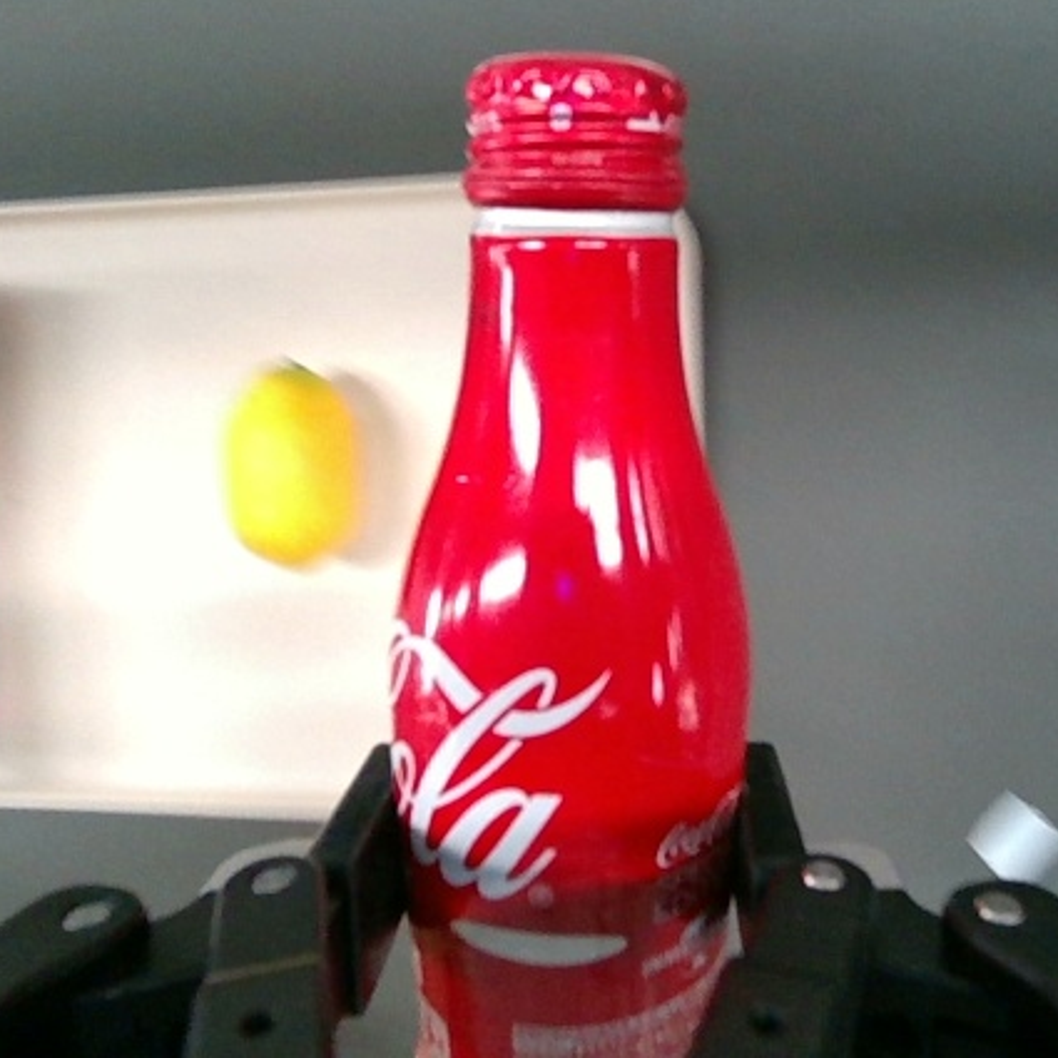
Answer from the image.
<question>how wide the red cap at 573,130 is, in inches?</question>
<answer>around 0.6 inches</answer>
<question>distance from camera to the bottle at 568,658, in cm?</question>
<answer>around 10.7 centimetres</answer>
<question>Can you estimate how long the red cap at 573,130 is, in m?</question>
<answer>around 0.024 metres</answer>
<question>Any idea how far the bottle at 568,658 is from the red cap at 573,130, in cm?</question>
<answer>around 5.8 centimetres</answer>
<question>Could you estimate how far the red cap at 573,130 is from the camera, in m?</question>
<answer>around 0.104 metres</answer>
